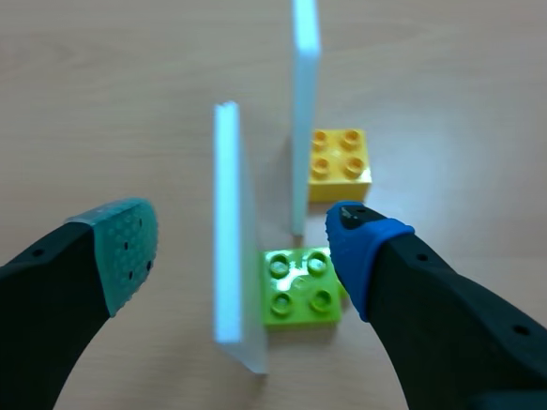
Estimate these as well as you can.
**how far away is the spot at 53,44 from the camera in this shot
A rough figure will do.**
Maybe 11 in.

**Distance of the yellow brick at 338,157 from the lens? A rough figure will do.**
Estimated at 7 in.

**Checking: how far is the green brick at 298,286 from my camera right now? A rough figure will do.**
That's 6 in.

**Could you estimate how far the spot at 174,113 is from the camera? A rough figure will do.**
9 in or so.

**How far into the scene is the spot at 109,153, counting from the camera? A rough figure will do.**
The spot at 109,153 sits about 9 in away.

**What's the distance from my viewpoint to the spot at 48,101? A rough figure will do.**
It's about 10 in away.

